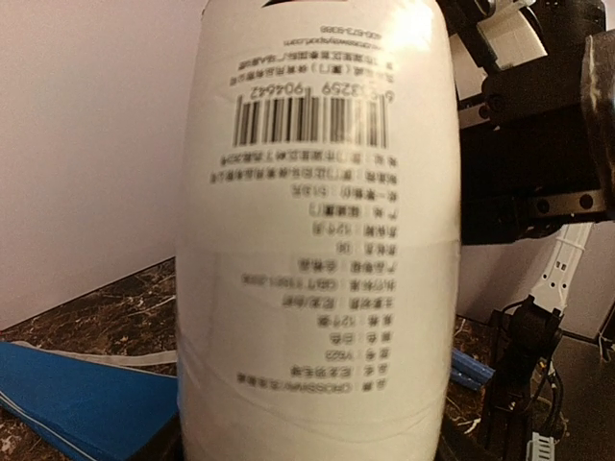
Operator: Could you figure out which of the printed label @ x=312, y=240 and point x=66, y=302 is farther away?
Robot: Point x=66, y=302.
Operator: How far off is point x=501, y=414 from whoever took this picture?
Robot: ~36.6cm.
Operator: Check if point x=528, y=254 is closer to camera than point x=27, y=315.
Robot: No.
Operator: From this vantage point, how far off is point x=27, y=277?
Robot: ~46.6cm.
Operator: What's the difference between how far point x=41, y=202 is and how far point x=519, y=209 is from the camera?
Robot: ~35.5cm.
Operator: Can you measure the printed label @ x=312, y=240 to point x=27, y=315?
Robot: ~69.9cm.
